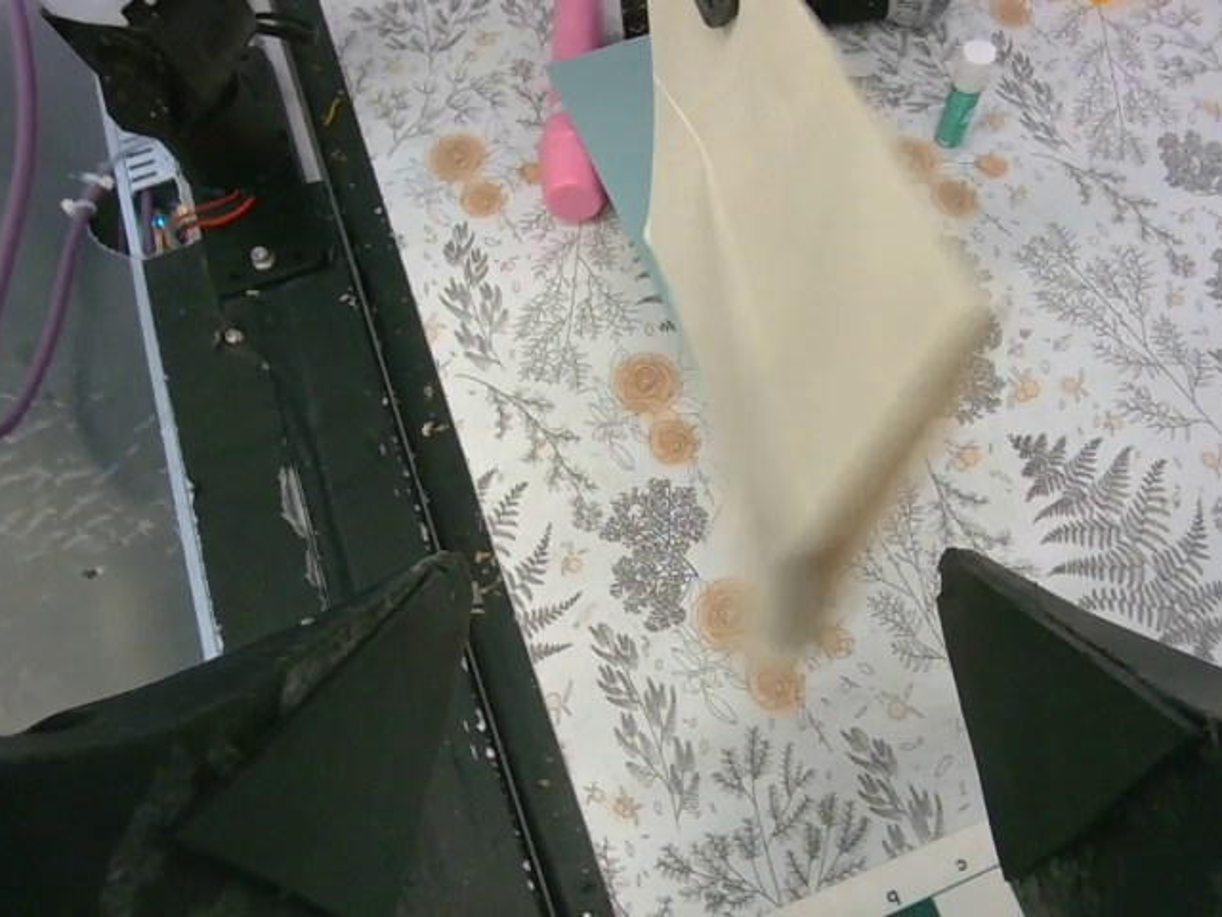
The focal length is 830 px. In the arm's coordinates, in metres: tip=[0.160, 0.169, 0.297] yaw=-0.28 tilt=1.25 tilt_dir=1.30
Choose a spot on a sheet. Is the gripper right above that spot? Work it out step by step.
Sheet: pixel (1219, 449)
Spot straight below the gripper: (727, 712)
Offset right in the picture: about 0.287 m
Offset up in the picture: about 0.146 m
Picture right, in the arm's axes = (cos(yaw), sin(yaw)) = (cos(-0.28), sin(-0.28)) = (0.961, -0.276)
Picture up, in the arm's axes = (-sin(yaw), cos(yaw)) = (0.276, 0.961)
Move = offset right * picture right + offset up * picture up = 0.287 * (0.961, -0.276) + 0.146 * (0.276, 0.961) = (0.316, 0.061) m
Target = tip + move = (0.160, 0.169) + (0.316, 0.061) = (0.476, 0.230) m
Length of the move = sqrt(0.316^2 + 0.061^2) = 0.322 m
Lined up (within 0.02 m)? 0.322 >= 0.02, so no
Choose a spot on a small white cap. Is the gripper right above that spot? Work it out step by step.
Small white cap: pixel (976, 65)
Spot straight below the gripper: (727, 712)
Offset right in the picture: about 0.150 m
Offset up in the picture: about 0.355 m
Picture right, in the arm's axes = (cos(yaw), sin(yaw)) = (cos(-0.28), sin(-0.28)) = (0.961, -0.276)
Picture up, in the arm's axes = (-sin(yaw), cos(yaw)) = (0.276, 0.961)
Move = offset right * picture right + offset up * picture up = 0.150 * (0.961, -0.276) + 0.355 * (0.276, 0.961) = (0.242, 0.300) m
Target = tip + move = (0.160, 0.169) + (0.242, 0.300) = (0.402, 0.469) m
Length of the move = sqrt(0.242^2 + 0.300^2) = 0.385 m
Lined up (within 0.02 m)? 0.385 >= 0.02, so no
